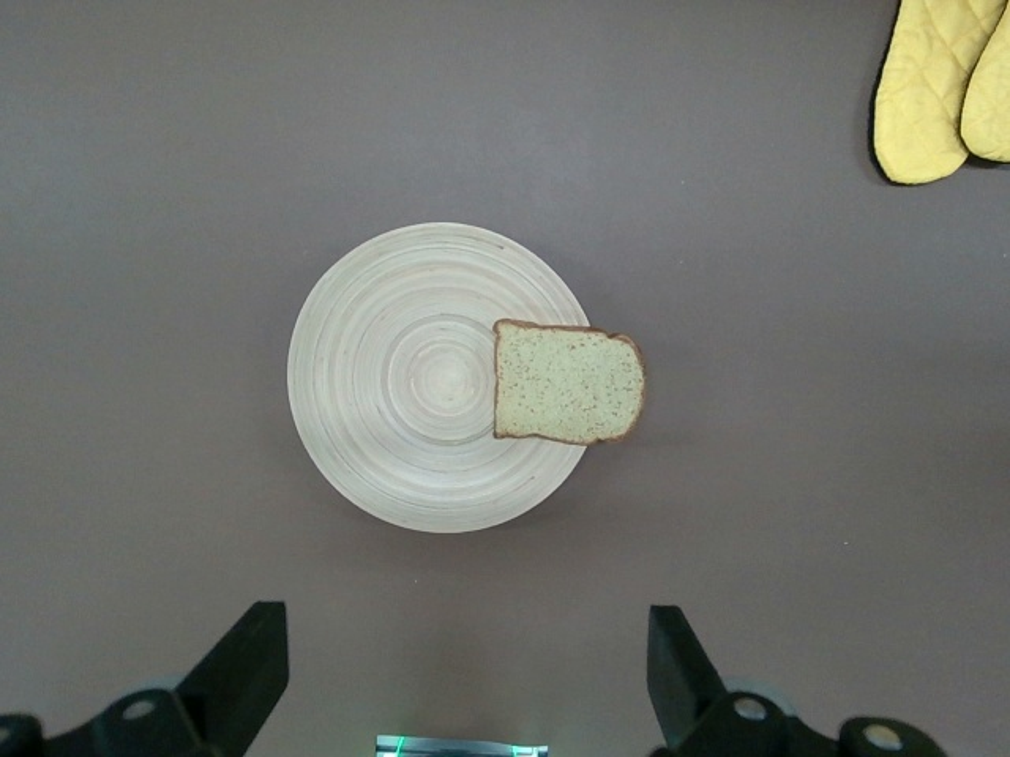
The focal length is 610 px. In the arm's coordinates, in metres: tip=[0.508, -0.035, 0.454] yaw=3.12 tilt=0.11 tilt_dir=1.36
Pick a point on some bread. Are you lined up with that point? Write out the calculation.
Bread: at (570, 379)
Where the gripper would land: (508, 363)
Offset right in the image ~ 0.057 m
Offset up in the image ~ -0.012 m
Image right, in the arm's axes = (cos(yaw), sin(yaw)) = (cos(3.12), sin(3.12)) = (-1.000, 0.022)
Image up, in the arm's axes = (-sin(yaw), cos(yaw)) = (-0.022, -1.000)
Move = offset right * image right + offset up * image up = 0.057 * (-1.000, 0.022) + (-0.012) * (-0.022, -1.000) = (-0.057, 0.013) m
Target = tip + move = (0.508, -0.035) + (-0.057, 0.013) = (0.451, -0.022) m
Length of the move = sqrt((-0.057)**2 + 0.013**2) = 0.058 m
Lined up (within 0.02 m)? 0.058 >= 0.02, so no
